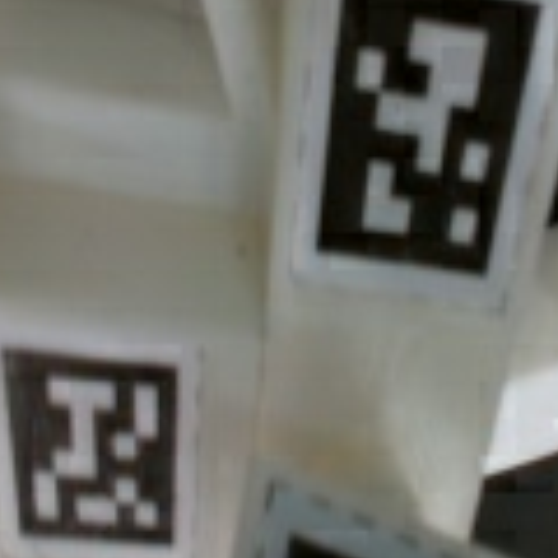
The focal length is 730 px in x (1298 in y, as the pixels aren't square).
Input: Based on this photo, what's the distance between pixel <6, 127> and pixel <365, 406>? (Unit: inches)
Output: 1.8 inches.
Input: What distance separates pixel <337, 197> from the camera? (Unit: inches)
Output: 3.1 inches.
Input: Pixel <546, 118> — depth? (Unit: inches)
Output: 3.0 inches.
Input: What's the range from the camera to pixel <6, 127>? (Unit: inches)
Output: 3.4 inches.
